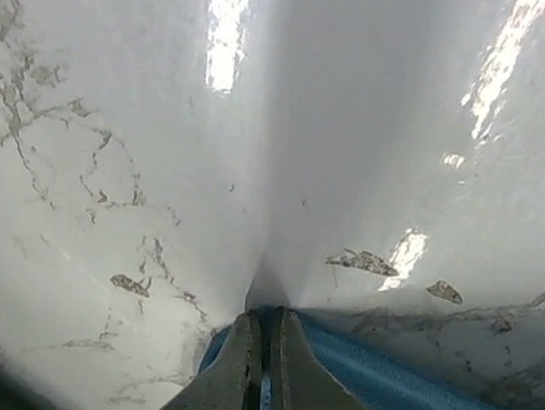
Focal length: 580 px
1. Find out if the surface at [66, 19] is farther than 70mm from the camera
Yes.
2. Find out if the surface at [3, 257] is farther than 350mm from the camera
No.
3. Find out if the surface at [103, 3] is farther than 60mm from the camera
Yes.
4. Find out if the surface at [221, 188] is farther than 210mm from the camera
No.
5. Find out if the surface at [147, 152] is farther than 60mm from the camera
Yes.
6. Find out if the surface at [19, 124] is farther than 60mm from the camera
Yes.
